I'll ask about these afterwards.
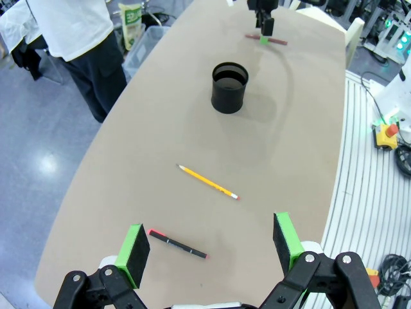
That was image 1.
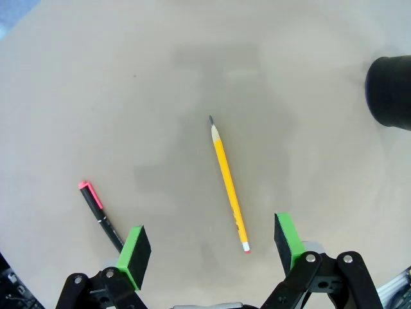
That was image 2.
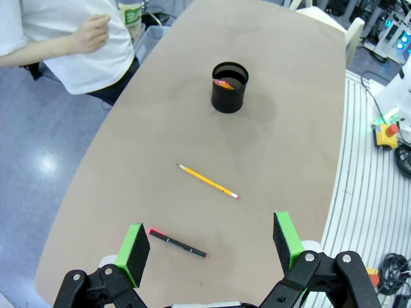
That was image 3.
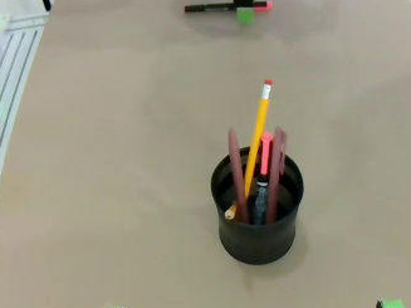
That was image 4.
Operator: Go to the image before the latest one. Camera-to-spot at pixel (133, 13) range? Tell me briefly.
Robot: The spot at pixel (133, 13) sits 62.6 inches from the camera.
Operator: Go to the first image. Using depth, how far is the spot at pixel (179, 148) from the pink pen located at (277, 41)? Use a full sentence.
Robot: The distance of the spot at pixel (179, 148) from the pink pen located at (277, 41) is about 18.9 inches.
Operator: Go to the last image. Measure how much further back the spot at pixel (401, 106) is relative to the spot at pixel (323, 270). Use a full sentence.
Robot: Depth-wise, the spot at pixel (401, 106) exceeds the spot at pixel (323, 270) by 4.2 inches.
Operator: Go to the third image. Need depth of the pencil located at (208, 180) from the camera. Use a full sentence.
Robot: The range from the camera to the pencil located at (208, 180) is 20.1 inches.
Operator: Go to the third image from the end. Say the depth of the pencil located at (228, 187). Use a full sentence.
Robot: The pencil located at (228, 187) is at a depth of 9.1 inches.
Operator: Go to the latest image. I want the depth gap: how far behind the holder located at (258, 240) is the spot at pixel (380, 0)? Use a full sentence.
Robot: Compared with the holder located at (258, 240), the spot at pixel (380, 0) is farther from the lens by 10.5 inches.
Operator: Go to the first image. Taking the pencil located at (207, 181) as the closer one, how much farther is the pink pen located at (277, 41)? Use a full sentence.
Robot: The pink pen located at (277, 41) is more remote from the camera than the pencil located at (207, 181) by 6.4 inches.
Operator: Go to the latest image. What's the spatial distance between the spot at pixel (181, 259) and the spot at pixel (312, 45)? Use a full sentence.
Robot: A string stretched from the spot at pixel (181, 259) to the spot at pixel (312, 45) would measure 14.0 inches.
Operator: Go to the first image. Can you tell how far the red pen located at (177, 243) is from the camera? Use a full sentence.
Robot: As far as I can tell, the red pen located at (177, 243) is 18.0 inches from the camera.
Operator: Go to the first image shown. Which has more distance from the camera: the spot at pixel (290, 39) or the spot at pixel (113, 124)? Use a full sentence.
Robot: From the camera's viewpoint, the farther of the spot at pixel (113, 124) and the spot at pixel (290, 39) is the spot at pixel (290, 39).
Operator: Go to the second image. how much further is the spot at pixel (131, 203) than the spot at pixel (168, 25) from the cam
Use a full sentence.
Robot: The camera's distance to the spot at pixel (131, 203) is greater than its distance to the spot at pixel (168, 25) by 2.0 inches.
